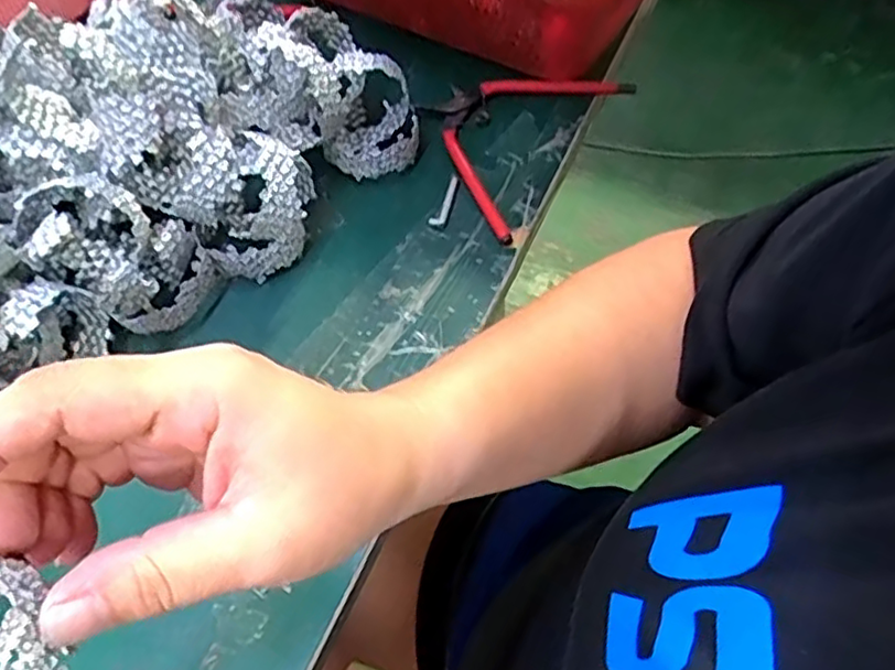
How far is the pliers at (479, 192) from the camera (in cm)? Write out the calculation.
Edges: (417, 110), (635, 85)
True size across the view ≈ 14.9 cm
Size in pixels = √((635 - 417)² + (110 - 85)²) = 219 px
Focal length ≈ 700 px
Distance = focal length × true size / size in pixels = 700 × 14.9 / 219 = 47.6 cm
